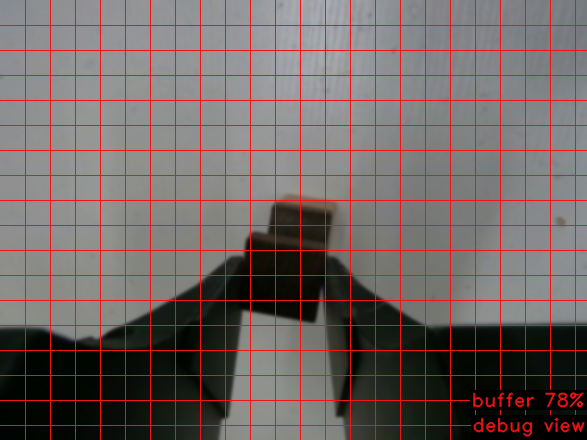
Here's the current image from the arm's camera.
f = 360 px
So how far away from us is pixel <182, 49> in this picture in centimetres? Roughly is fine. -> 20 cm.
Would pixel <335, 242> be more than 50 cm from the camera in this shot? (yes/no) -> No.
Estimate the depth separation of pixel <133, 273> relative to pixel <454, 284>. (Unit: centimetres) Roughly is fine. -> 4 cm.
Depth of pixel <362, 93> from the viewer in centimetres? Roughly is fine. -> 19 cm.
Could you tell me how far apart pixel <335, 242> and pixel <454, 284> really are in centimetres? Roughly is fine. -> 7 cm.
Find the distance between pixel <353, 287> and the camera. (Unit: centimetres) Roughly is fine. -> 11 cm.
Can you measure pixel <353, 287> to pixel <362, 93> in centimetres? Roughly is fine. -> 12 cm.
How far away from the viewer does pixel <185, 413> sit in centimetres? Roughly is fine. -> 7 cm.
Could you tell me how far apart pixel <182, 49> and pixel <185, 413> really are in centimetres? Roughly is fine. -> 19 cm.
